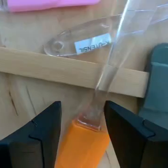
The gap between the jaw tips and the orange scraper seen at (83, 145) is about 1 inch.
